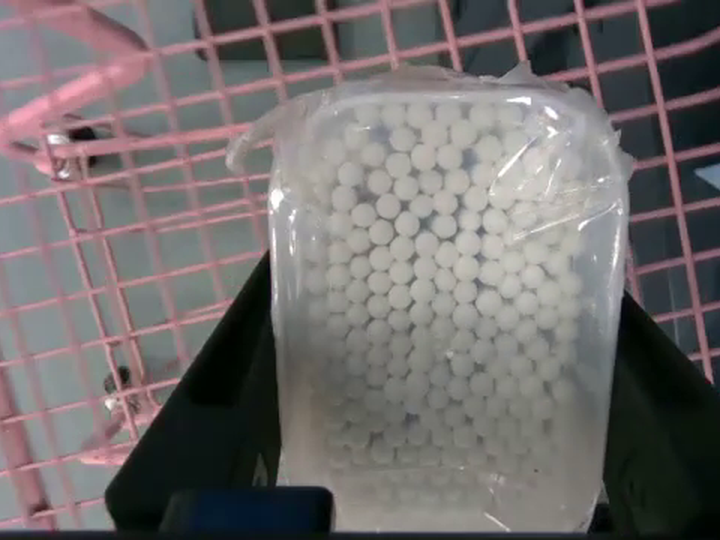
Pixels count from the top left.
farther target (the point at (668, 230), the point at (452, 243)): The point at (668, 230).
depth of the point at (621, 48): 301 mm.
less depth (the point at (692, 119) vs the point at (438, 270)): The point at (438, 270).
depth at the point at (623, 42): 301 mm.
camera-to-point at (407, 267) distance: 104 mm.
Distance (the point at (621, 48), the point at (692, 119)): 61 mm.
